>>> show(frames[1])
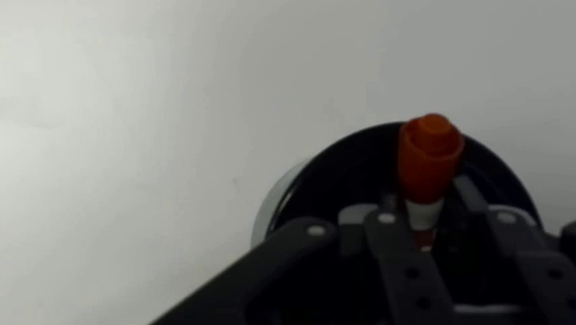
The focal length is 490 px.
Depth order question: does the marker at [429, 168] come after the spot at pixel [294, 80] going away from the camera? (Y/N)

N

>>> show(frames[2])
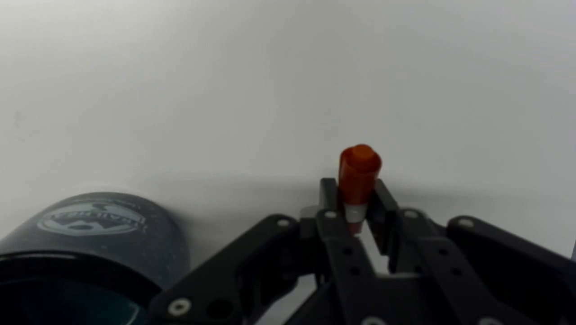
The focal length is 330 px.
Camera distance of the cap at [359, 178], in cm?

14.4

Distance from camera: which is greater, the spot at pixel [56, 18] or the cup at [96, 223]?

spot at pixel [56, 18]

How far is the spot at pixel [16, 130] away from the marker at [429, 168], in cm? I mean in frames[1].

18.7

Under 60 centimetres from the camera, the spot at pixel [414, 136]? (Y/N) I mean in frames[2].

Y

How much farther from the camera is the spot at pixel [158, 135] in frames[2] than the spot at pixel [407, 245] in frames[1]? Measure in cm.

8.4

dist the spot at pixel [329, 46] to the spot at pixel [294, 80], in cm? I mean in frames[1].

2.6

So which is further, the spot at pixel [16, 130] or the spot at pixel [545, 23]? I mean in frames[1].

spot at pixel [545, 23]

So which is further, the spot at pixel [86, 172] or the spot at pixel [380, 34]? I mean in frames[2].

spot at pixel [380, 34]

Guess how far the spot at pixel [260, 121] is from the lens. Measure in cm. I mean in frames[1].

24.7

